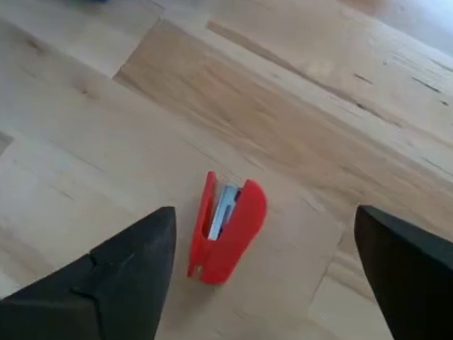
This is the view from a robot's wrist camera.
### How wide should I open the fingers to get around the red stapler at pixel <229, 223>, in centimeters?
That'd be about 2.1 centimeters.

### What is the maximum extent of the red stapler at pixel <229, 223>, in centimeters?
Approximately 3.5 centimeters.

